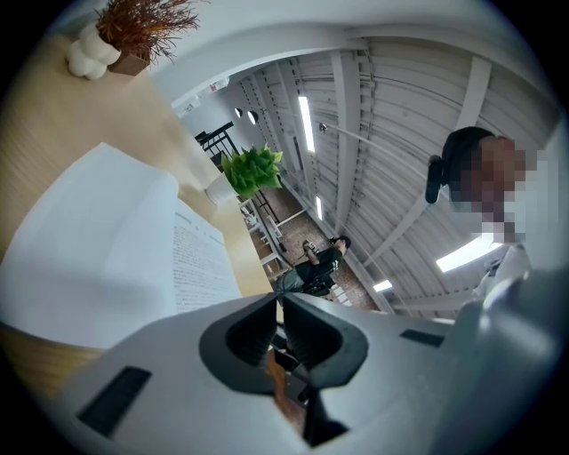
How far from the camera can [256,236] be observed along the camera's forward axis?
3.454 m

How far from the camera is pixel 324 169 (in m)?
3.610

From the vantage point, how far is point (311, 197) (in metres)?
4.625

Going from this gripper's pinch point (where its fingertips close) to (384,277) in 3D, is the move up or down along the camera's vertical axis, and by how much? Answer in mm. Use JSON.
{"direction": "down", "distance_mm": 1414}

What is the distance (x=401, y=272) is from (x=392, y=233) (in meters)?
1.426

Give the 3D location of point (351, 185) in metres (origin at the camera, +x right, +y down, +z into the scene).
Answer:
(1.606, -0.988, 2.912)

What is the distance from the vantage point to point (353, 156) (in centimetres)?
227.1

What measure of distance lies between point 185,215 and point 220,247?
0.120 meters

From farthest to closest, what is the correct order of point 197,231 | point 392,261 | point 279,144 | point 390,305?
point 279,144
point 390,305
point 392,261
point 197,231

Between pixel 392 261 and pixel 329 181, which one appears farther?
pixel 329 181

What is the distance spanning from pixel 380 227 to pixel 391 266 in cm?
119.3

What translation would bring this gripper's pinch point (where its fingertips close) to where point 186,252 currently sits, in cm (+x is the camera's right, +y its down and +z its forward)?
(-16.8, -1.0, 8.0)

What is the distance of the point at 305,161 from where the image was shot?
3.907m

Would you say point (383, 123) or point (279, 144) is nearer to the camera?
point (383, 123)

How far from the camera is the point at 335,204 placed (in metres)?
4.117

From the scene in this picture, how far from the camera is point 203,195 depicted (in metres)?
0.403

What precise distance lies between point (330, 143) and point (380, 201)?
5.701ft

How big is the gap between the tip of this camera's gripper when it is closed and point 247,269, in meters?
0.359

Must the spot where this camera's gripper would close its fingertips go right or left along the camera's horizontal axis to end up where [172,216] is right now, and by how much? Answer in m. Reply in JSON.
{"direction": "left", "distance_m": 0.182}

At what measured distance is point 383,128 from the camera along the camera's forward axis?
4.800 ft

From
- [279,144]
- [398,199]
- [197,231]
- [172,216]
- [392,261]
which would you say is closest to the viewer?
[172,216]

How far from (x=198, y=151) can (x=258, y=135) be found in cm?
508.2

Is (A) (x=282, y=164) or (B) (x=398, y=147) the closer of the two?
(B) (x=398, y=147)

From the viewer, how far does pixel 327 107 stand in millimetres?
2102

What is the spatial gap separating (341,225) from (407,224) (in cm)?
239.1

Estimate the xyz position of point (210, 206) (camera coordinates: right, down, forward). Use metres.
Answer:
(-0.250, -0.069, 0.420)

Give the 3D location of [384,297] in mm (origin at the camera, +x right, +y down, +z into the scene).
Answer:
(3149, 2214, 3333)
